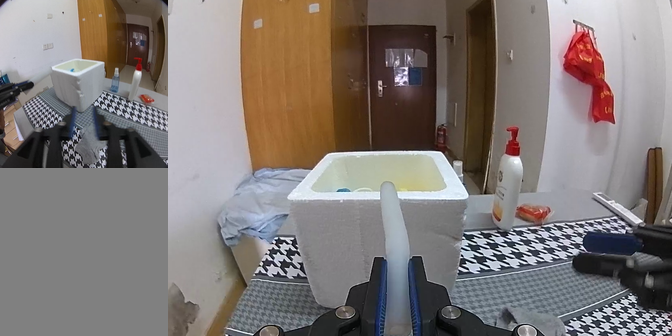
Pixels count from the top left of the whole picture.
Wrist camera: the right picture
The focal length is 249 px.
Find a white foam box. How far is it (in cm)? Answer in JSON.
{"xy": [354, 241], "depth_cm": 24.5}
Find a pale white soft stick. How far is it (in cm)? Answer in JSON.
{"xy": [392, 221], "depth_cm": 14.6}
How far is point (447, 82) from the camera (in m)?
3.488
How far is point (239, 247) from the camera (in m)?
1.064
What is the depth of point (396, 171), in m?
0.377
